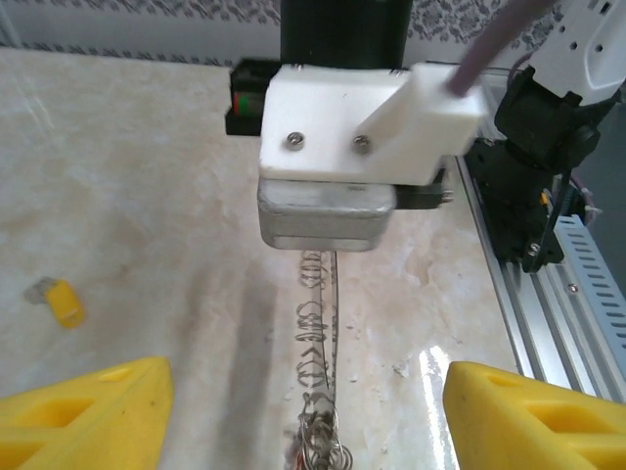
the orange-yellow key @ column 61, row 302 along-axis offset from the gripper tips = 20 centimetres
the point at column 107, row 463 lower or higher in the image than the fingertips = lower
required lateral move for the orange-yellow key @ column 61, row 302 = left
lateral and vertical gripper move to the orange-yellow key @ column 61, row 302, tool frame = 21 centimetres to the left; 12 centimetres down
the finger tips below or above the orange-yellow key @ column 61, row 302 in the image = below
